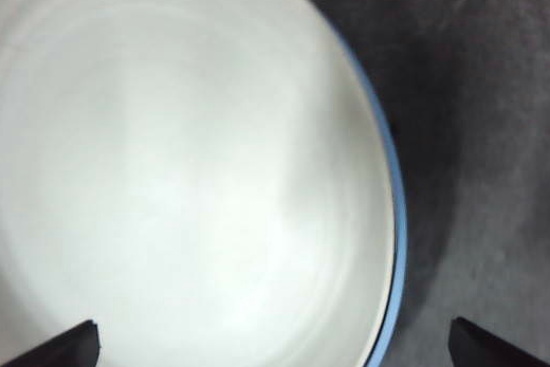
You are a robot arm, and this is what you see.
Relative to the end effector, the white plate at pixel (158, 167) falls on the left.
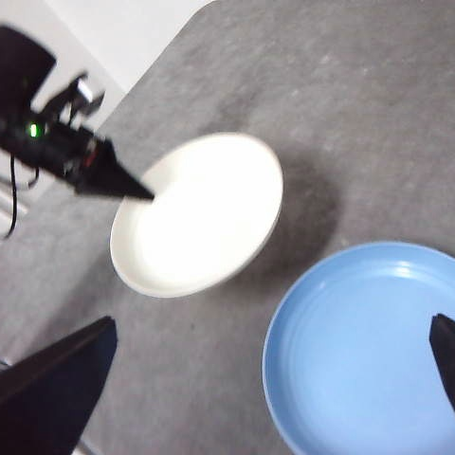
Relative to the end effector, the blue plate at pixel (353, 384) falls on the right.
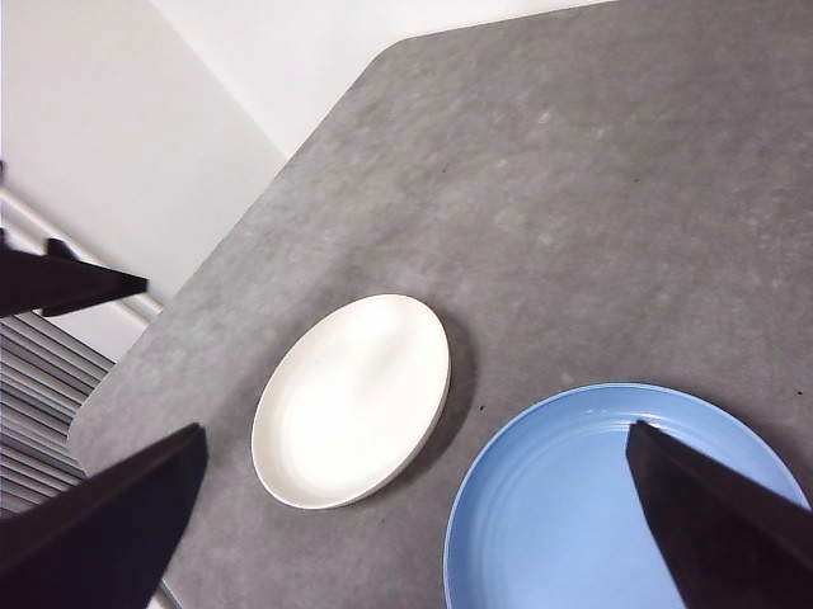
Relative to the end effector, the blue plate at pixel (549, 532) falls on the right.
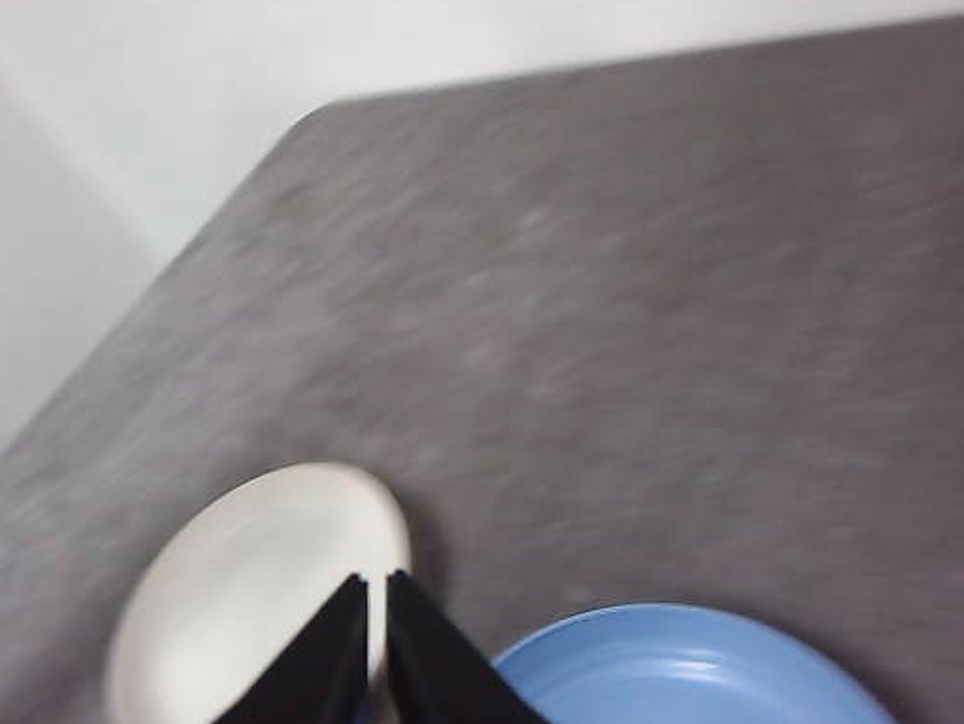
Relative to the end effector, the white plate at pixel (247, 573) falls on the left.
